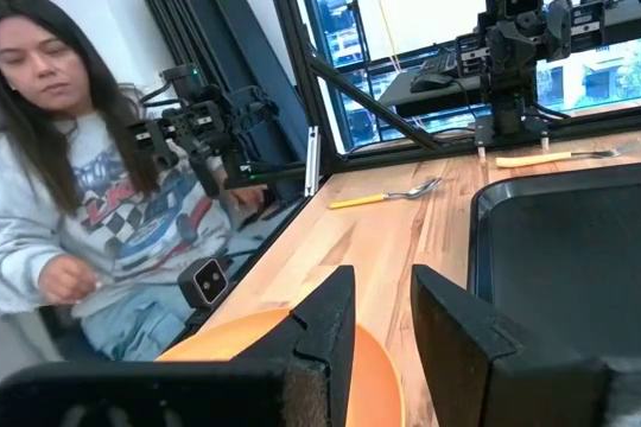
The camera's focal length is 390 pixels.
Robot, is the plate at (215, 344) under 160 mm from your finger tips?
no

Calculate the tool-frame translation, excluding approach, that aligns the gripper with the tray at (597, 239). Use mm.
Go 249 mm right and 110 mm down.

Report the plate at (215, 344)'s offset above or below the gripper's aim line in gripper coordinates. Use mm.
It's 190 mm down.

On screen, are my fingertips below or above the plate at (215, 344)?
The fingertips appear above the plate at (215, 344) in the picture.

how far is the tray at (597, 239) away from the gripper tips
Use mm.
Looks like 386 mm.

